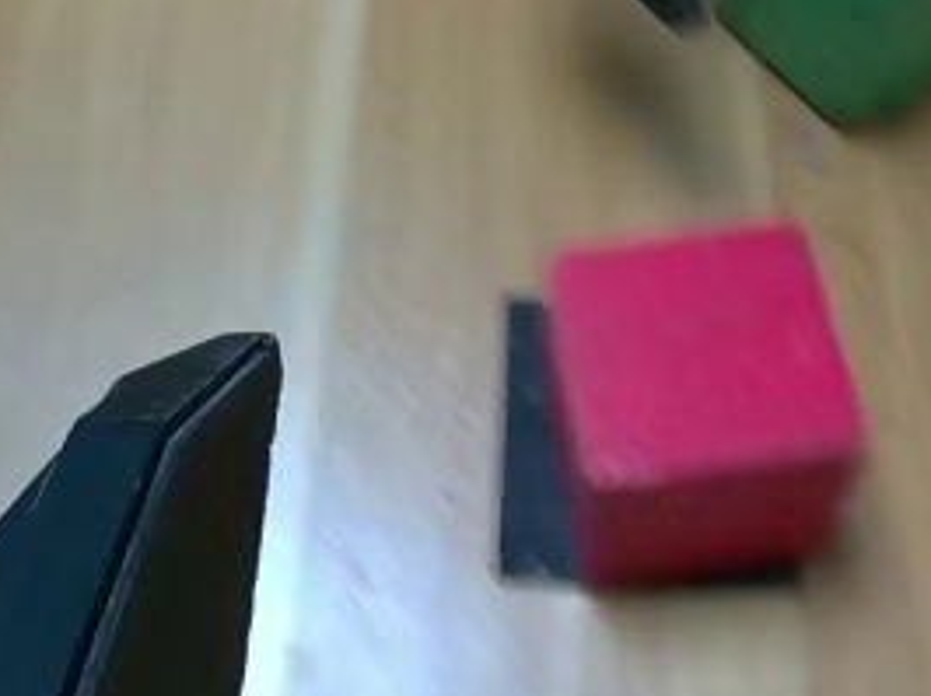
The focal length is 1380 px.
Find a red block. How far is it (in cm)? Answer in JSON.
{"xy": [708, 407], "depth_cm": 19.6}
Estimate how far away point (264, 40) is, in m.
0.28
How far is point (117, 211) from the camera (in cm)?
26.1
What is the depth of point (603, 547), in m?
0.21
